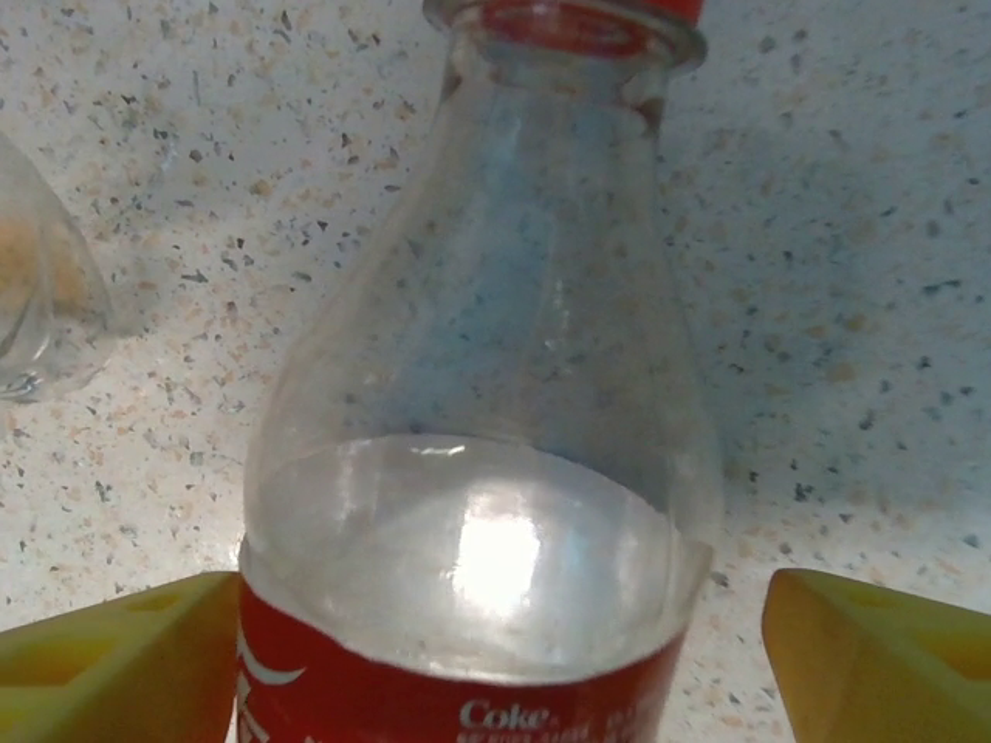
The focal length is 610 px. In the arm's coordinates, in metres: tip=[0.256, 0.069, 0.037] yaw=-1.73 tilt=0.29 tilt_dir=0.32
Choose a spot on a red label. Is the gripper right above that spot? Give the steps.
Red label: at (307, 689)
Going straight down, the gripper lands at: (524, 527)
Offset right in the picture ~ -0.017 m
Offset up in the picture ~ 0.008 m (as if seen from straight overhead; perspective puts the point's pixel below the landing spot)
Picture right, in the arm's axes = (cos(yaw), sin(yaw)) = (cos(-1.73), sin(-1.73)) = (-0.159, -0.987)
Picture up, in the arm's axes = (-sin(yaw), cos(yaw)) = (0.987, -0.159)
Move = offset right * picture right + offset up * picture up = -0.017 * (-0.159, -0.987) + 0.008 * (0.987, -0.159) = (0.011, 0.016) m
Goal = tip + move = (0.256, 0.069) + (0.011, 0.016) = (0.267, 0.085) m
Distance to move = sqrt(0.011**2 + 0.016**2) = 0.019 m
Lined up (within 0.02 m)? 0.019 < 0.02, so yes
